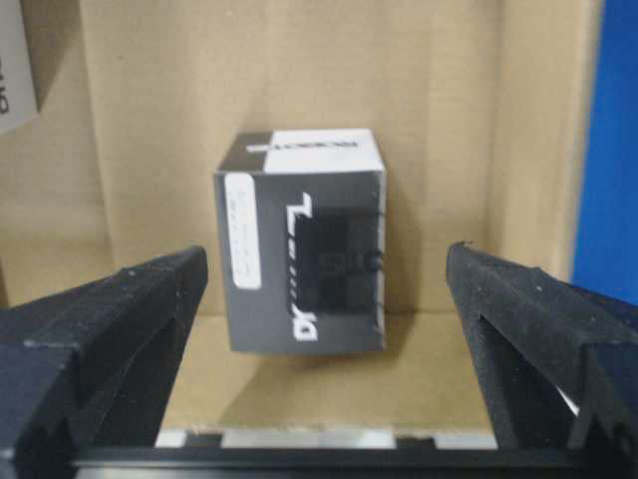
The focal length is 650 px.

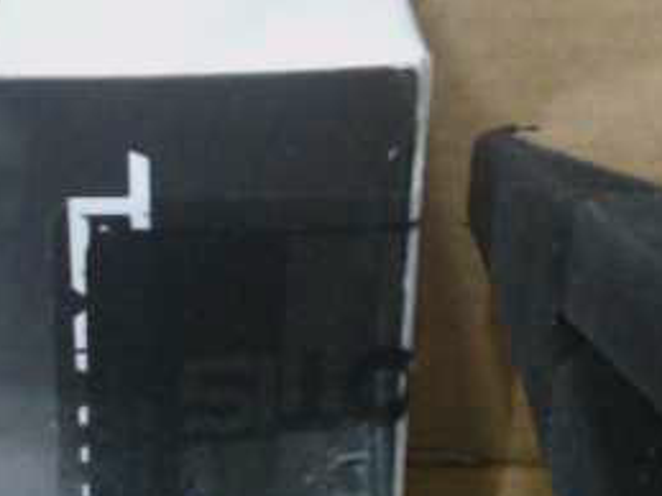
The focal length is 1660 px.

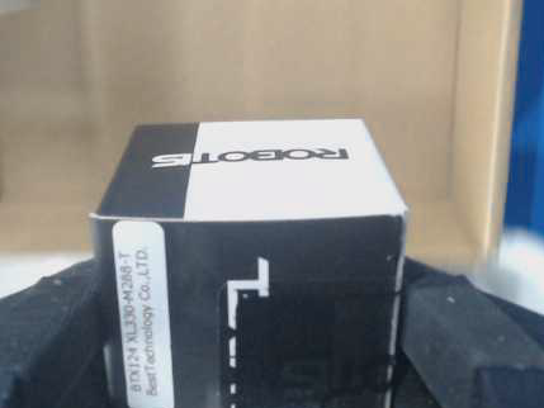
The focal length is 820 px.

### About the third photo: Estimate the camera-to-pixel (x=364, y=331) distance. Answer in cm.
About 13.2 cm.

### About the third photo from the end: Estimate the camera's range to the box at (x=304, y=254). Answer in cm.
About 18.5 cm.

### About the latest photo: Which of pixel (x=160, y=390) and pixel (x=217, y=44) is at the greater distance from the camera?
Pixel (x=217, y=44).

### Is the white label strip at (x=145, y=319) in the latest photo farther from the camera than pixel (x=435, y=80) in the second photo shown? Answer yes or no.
No.

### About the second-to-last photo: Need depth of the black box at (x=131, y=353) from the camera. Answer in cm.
About 13.0 cm.

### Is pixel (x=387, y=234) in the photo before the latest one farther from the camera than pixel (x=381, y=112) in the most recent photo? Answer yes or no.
No.

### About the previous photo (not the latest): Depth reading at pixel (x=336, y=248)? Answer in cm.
About 12.7 cm.

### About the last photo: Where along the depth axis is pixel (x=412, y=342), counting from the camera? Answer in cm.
About 12.7 cm.

